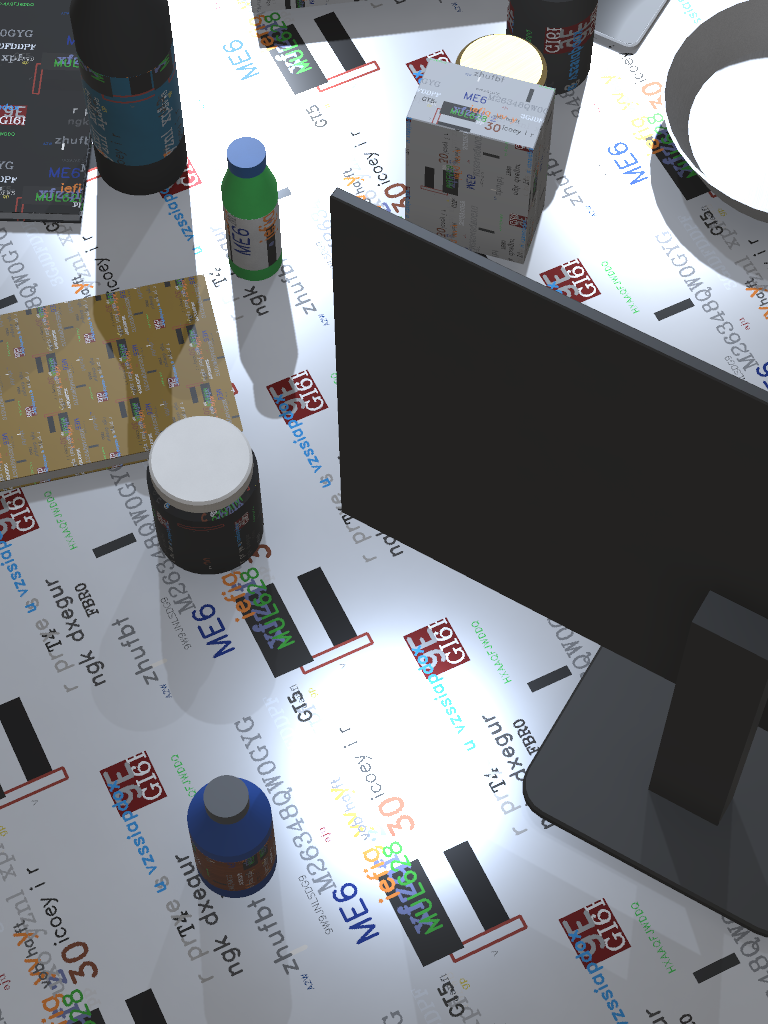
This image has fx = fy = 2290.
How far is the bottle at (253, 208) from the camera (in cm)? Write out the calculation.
Real size ≈ 4.4 cm
Opposite edges: (223, 211), (278, 206)
Size in the image = sqrt((278 - 223)^2 + (211 - 206)^2) = 55 px
Distance = focal length * real size / size in the image = 2290 * 4.4 / 55 = 183.2 cm
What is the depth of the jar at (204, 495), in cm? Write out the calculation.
Real size ≈ 7.9 cm
Opposite edges: (151, 504), (259, 486)
Size in the image = sqrt((259 - 151)^2 + (504 - 486)^2) = 109 px
Distance = focal length * real size / size in the image = 2290 * 7.9 / 109 = 166.0 cm
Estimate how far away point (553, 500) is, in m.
1.43
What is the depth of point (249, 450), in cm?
165.7
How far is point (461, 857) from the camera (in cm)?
162.1
